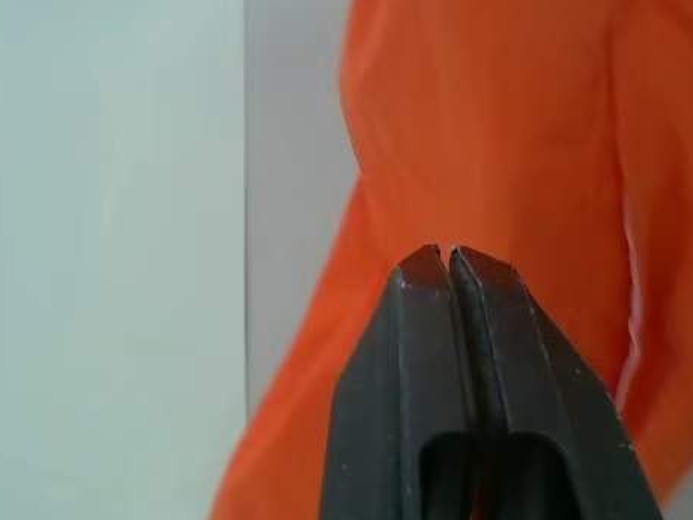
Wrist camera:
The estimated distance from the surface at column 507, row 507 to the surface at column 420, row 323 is 2.2 centimeters.
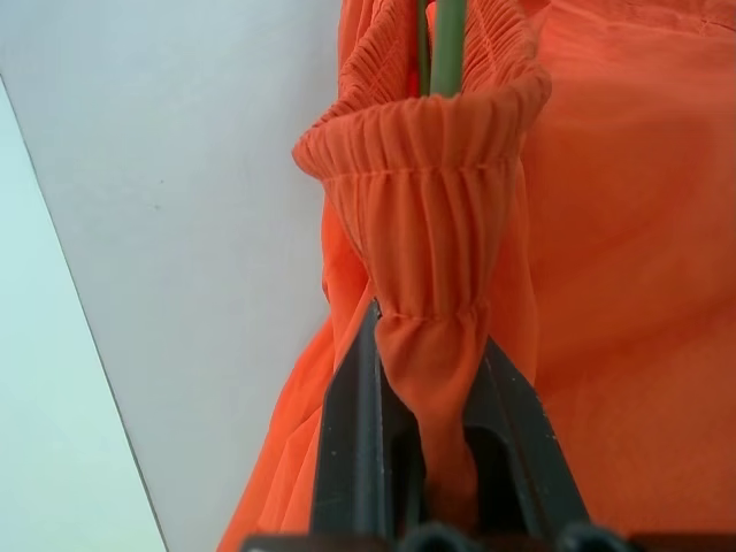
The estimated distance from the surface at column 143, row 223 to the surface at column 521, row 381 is 33.1 centimeters.
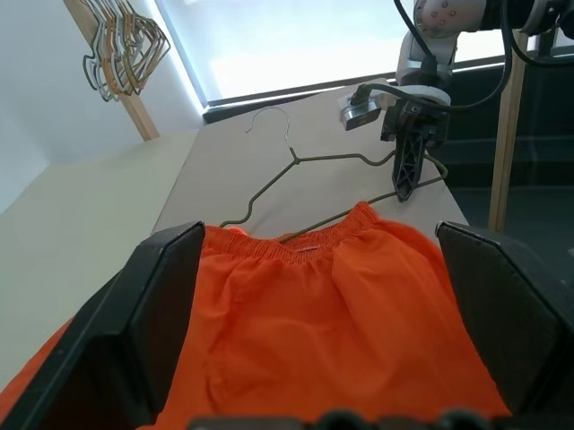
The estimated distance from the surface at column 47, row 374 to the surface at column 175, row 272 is 2.9 centimeters.
